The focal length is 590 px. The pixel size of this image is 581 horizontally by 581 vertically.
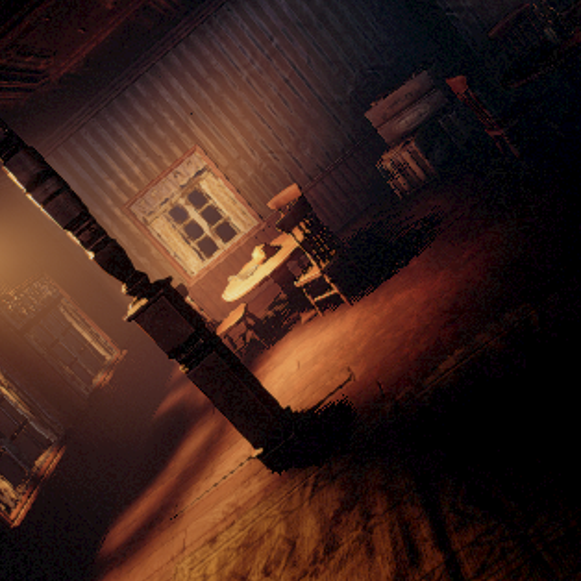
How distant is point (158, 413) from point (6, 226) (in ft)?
11.1

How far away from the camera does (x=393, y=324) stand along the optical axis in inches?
210

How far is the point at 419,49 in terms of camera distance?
8526 mm

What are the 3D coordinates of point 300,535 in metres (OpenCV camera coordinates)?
(0.07, 1.47, 3.88)

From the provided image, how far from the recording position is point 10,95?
5.98 m

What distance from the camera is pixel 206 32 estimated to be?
8425 millimetres

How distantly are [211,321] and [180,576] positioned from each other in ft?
11.0

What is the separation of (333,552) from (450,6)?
21.5ft

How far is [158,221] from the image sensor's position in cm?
928

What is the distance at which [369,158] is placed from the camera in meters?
9.01

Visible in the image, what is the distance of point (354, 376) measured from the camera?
5.09m

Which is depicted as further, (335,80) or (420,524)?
(335,80)

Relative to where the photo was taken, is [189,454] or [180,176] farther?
[180,176]

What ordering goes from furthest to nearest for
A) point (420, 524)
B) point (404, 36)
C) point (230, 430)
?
point (404, 36), point (230, 430), point (420, 524)

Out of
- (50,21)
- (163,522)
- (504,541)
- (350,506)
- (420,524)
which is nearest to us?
(504,541)

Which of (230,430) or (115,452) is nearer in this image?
(230,430)

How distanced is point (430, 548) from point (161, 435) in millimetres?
4968

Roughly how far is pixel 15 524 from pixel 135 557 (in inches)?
41.6

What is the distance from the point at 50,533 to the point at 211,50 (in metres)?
6.45

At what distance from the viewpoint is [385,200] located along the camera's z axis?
345 inches

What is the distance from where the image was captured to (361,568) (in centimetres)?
328

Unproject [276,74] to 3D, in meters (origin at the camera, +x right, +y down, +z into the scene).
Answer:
(-0.21, -3.30, 8.63)

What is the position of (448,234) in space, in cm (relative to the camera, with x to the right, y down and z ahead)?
(163, -61, 604)
